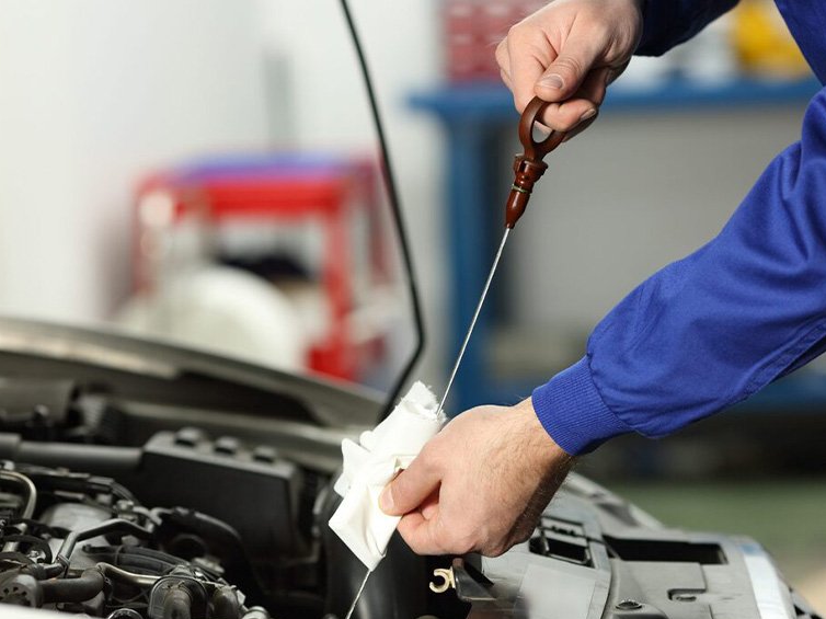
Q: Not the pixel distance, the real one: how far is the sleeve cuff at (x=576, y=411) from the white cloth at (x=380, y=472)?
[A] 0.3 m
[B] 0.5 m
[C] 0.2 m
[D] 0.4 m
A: [C] 0.2 m
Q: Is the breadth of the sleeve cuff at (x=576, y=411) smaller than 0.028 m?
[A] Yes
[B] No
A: [B] No
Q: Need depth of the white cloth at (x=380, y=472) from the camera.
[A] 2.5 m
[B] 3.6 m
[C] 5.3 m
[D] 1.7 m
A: [D] 1.7 m
